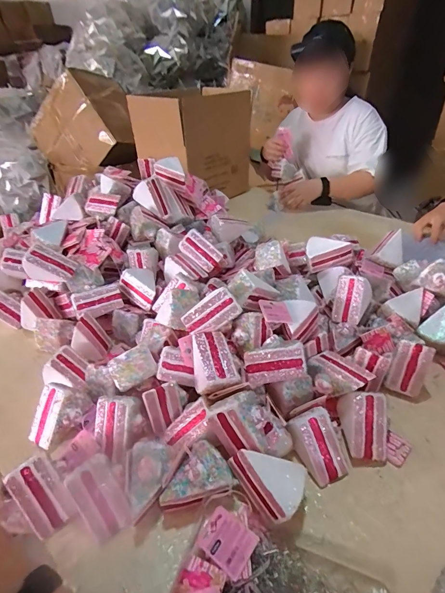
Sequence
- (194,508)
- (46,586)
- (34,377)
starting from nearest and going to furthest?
(46,586)
(194,508)
(34,377)

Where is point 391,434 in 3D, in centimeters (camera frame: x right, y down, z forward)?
(25.6, 21.0, 50.3)

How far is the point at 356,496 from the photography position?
1.438 feet

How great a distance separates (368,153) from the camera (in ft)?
4.142

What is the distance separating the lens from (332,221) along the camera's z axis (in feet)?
3.789

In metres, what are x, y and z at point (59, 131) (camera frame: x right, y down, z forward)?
(-1.059, -1.078, 2.157)

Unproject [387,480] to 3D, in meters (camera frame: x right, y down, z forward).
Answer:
(0.227, 0.253, 0.455)

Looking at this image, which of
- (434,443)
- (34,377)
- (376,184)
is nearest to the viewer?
(434,443)

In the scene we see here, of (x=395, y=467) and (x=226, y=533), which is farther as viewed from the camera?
(x=395, y=467)

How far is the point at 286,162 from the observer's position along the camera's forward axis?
1312 millimetres

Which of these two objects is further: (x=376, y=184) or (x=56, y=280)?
(x=376, y=184)

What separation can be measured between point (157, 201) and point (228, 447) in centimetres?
63.0

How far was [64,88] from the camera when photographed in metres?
2.044

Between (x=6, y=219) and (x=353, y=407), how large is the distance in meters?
1.198

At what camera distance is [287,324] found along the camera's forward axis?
54.4cm

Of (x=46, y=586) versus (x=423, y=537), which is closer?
(x=46, y=586)

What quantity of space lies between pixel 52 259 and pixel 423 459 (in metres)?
0.735

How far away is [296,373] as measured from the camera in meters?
0.500

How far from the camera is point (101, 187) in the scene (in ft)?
3.026

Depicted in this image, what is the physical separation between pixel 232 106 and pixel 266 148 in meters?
0.227

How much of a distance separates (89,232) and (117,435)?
0.476 metres

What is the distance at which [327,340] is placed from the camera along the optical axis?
572mm

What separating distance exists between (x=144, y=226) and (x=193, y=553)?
0.620 m
